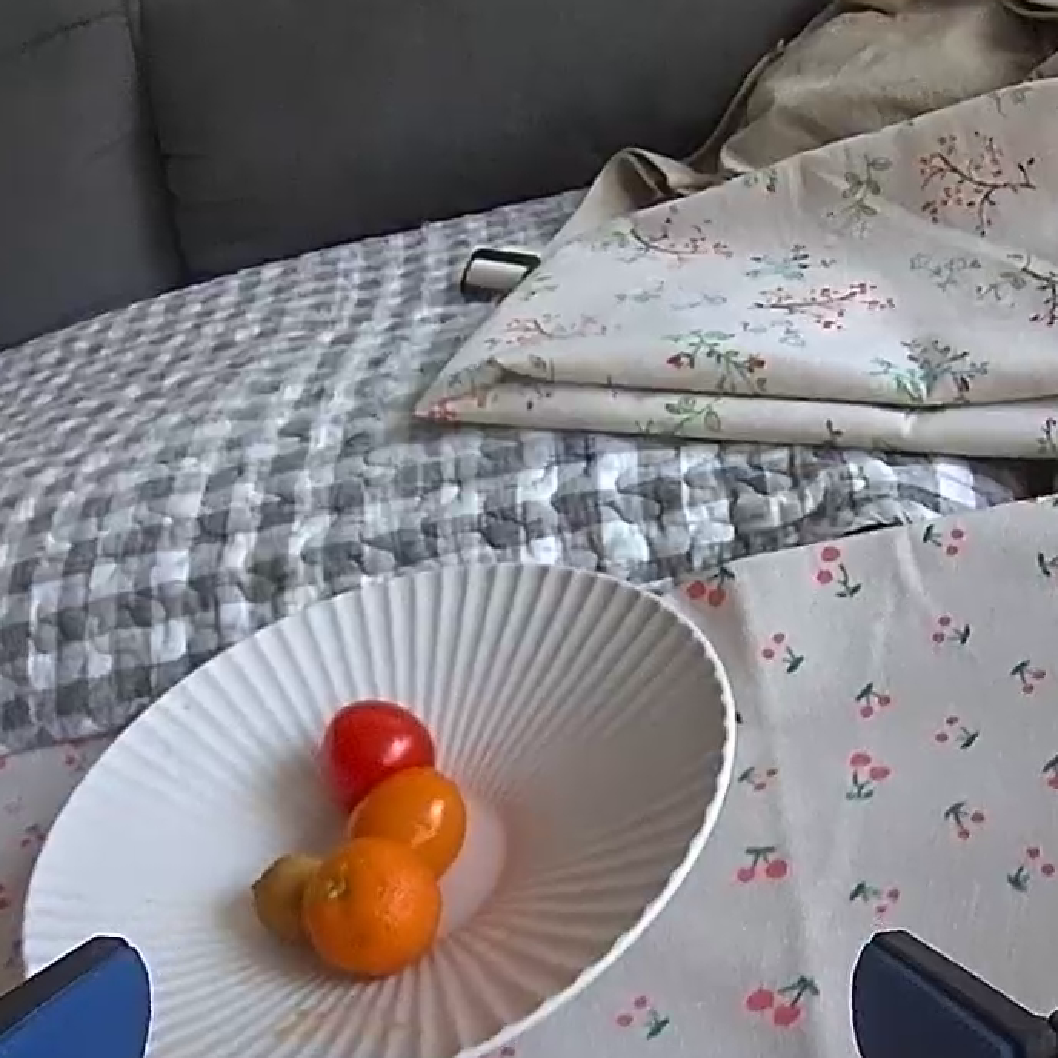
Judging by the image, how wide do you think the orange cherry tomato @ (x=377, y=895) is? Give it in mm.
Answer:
38 millimeters.
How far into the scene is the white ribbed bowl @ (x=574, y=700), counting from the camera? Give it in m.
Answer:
0.355 meters.
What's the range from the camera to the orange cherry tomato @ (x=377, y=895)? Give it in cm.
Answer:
29.6 centimeters.
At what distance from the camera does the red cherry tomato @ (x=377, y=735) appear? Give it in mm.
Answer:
351 millimeters.
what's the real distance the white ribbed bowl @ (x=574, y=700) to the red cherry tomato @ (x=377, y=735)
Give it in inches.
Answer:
2.4 inches.
